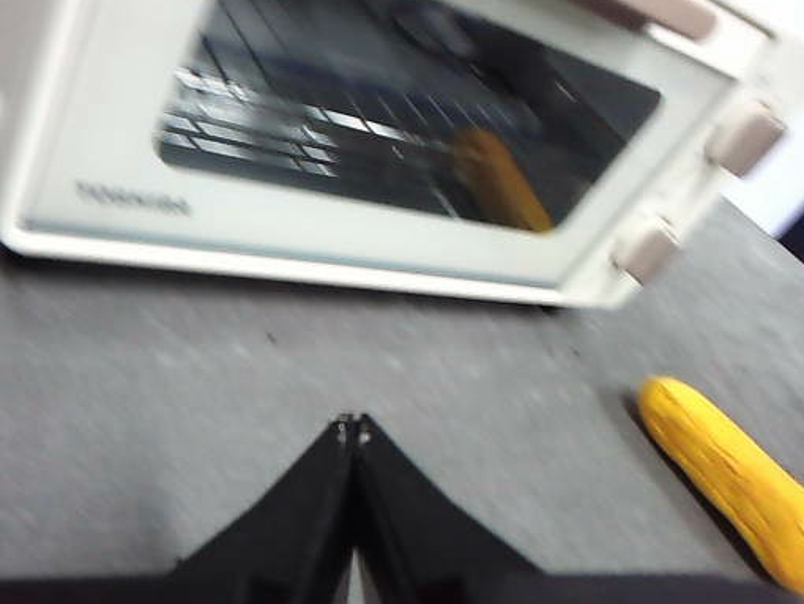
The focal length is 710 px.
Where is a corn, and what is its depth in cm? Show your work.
Location: (743, 483)
Opposite edges: (719, 513), (773, 459)
Span in pixels = sqrt((773 - 719)**2 + (513 - 459)**2) = 76 px
True span ~ 4.1 cm
Distance from the camera = focal length * true span / span in pixels = 710 * 4.1 / 76 = 38.3 cm
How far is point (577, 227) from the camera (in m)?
0.38
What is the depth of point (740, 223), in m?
0.93
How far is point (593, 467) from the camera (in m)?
0.36
